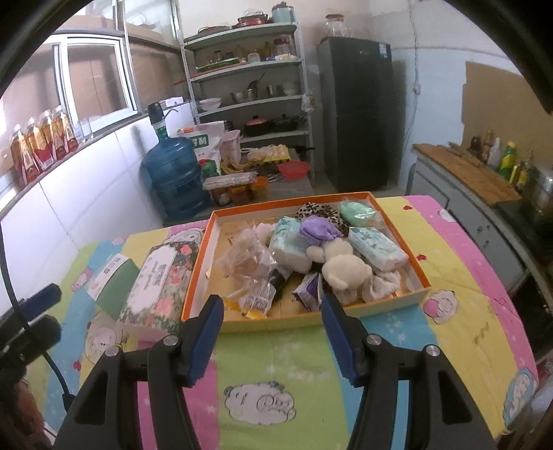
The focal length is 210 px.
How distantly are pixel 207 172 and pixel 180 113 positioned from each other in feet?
2.201

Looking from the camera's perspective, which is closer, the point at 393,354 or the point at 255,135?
the point at 393,354

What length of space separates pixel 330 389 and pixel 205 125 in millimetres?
1355

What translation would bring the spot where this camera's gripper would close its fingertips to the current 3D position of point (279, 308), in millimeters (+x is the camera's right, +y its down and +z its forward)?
(6, 45, 123)

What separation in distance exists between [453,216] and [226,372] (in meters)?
1.033

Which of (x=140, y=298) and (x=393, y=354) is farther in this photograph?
(x=140, y=298)

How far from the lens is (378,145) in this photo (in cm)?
165.2

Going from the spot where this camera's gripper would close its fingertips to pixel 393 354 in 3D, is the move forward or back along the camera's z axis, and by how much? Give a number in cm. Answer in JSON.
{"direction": "back", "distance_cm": 6.5}

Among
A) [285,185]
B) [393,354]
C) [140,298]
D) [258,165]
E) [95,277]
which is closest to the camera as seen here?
[393,354]

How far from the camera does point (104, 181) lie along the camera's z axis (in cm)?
58.4

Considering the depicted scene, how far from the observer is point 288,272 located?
0.866ft

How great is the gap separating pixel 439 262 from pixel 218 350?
34.0cm

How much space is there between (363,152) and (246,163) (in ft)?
3.590

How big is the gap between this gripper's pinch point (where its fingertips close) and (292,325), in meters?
0.109

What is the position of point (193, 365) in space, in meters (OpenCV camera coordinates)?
(-0.031, 0.048, 0.068)

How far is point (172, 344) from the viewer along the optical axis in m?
0.072

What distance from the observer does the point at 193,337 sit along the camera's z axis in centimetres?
8.0

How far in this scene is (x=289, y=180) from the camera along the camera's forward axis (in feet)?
3.755

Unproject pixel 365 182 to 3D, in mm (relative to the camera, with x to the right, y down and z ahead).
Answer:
(904, -586, 1896)

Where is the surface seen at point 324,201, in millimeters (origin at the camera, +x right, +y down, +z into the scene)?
(92, -73, 379)

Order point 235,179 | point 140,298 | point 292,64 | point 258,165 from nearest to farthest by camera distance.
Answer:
point 140,298 → point 235,179 → point 258,165 → point 292,64

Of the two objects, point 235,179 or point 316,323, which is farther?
point 235,179

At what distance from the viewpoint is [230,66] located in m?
1.307

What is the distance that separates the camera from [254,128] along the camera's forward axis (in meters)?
1.751

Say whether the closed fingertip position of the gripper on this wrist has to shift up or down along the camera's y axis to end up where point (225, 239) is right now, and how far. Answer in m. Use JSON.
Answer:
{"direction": "up", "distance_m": 0.041}

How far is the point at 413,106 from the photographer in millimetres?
1277

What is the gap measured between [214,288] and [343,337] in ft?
0.775
